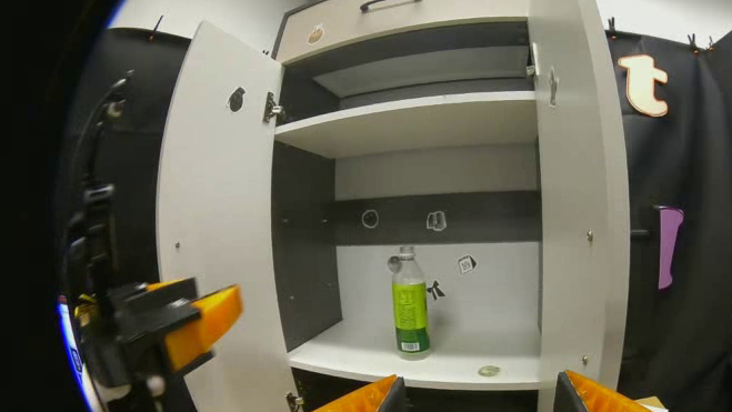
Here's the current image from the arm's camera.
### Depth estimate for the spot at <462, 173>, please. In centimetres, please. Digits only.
68.4

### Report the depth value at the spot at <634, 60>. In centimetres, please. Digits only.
76.3

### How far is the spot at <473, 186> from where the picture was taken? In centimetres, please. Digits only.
67.3

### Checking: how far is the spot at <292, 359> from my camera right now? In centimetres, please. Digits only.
52.3

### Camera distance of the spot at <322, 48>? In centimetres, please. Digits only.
52.5

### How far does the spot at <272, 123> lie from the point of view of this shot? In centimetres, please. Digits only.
56.6

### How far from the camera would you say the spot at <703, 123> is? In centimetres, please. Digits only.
64.8

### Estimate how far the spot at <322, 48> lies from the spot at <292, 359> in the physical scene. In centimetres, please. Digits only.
61.0

